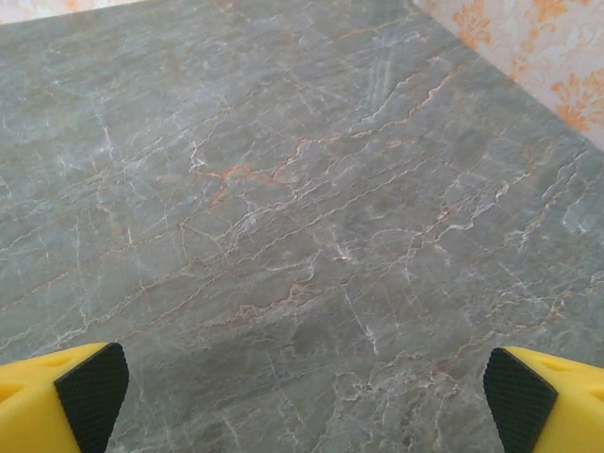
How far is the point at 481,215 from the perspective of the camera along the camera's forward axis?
0.19 meters

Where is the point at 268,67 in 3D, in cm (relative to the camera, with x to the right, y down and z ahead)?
(-2.8, -11.8, 27.7)

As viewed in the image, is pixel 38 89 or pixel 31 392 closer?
pixel 31 392

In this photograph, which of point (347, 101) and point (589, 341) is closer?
point (589, 341)

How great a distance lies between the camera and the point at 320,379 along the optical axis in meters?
0.14

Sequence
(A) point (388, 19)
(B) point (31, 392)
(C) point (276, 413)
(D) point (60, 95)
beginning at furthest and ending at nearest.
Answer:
1. (A) point (388, 19)
2. (D) point (60, 95)
3. (C) point (276, 413)
4. (B) point (31, 392)

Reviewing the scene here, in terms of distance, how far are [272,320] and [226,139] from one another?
12.2cm

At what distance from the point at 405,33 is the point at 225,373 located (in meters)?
0.29

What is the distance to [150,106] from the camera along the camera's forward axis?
0.823 feet

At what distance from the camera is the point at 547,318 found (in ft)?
0.50

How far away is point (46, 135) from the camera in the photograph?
234 millimetres

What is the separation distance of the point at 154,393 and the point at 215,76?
21.7 cm

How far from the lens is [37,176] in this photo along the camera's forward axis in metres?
0.21

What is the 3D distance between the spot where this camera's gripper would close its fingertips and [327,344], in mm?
58

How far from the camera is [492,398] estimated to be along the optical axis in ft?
0.30

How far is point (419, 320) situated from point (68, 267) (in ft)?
0.53

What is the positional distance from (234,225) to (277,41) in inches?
7.49

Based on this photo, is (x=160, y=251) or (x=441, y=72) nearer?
(x=160, y=251)

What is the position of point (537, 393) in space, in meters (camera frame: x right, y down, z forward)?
(0.047, 0.034, 0.074)

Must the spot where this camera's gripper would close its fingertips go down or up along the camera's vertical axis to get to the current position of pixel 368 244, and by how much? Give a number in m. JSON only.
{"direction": "up", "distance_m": 0.025}

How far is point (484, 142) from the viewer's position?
22.1 centimetres

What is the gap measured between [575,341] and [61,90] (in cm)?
34.2

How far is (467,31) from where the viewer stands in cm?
37.0

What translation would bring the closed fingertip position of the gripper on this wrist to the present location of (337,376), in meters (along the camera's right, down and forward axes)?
(0.012, 0.023, 0.048)

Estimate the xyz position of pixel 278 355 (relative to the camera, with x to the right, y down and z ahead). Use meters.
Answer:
(-0.011, 0.053, 0.147)

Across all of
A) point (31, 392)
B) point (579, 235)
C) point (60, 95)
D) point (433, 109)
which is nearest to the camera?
point (31, 392)

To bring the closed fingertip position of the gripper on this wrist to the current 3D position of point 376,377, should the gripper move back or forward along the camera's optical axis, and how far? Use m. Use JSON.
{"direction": "forward", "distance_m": 0.047}
